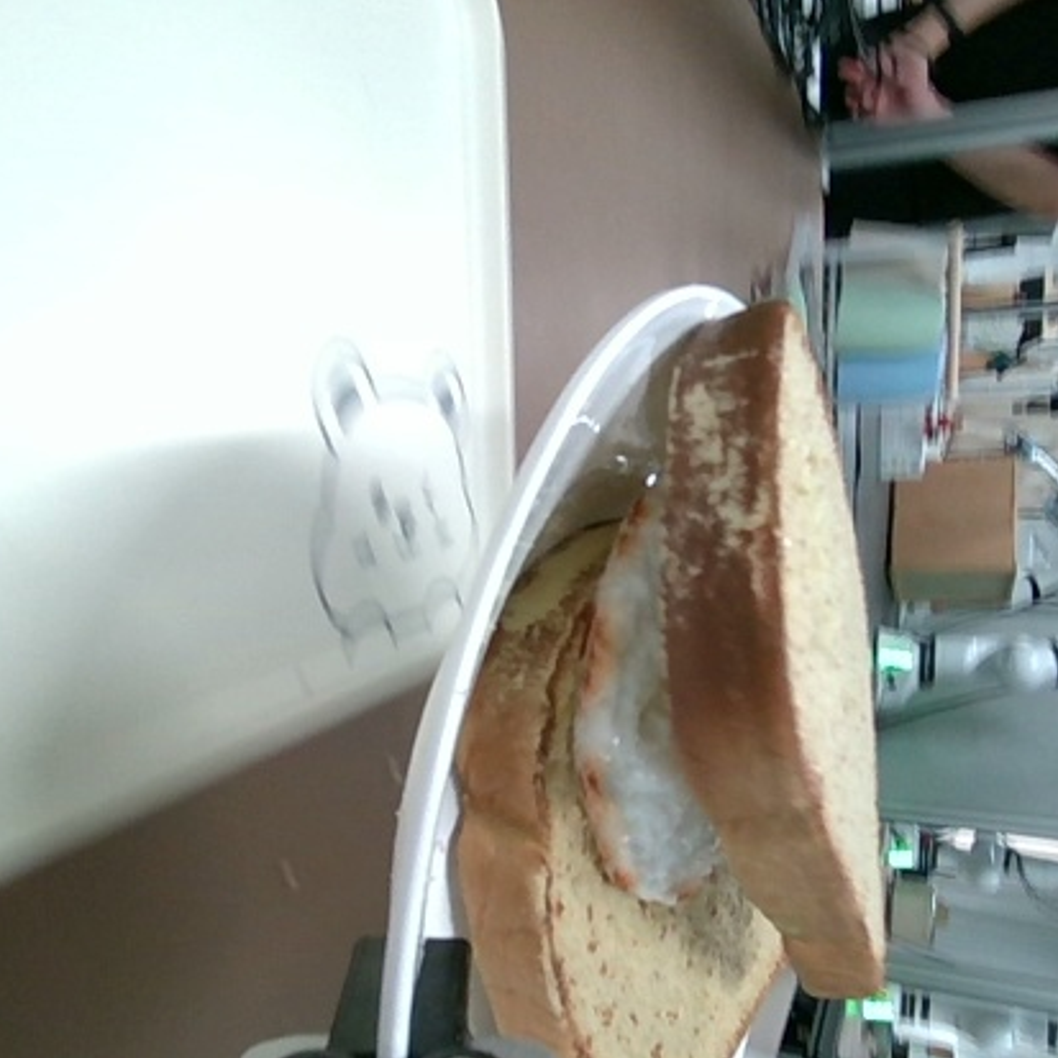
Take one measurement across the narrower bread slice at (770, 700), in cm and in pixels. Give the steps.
Physical size ≈ 11.7 cm
Endpoints: (748, 310), (785, 944)
Size in the image = √((785 − 748)² + (944 − 310)²) = 635 px
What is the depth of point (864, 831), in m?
0.19
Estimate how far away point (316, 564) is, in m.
0.31
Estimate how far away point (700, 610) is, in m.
0.14
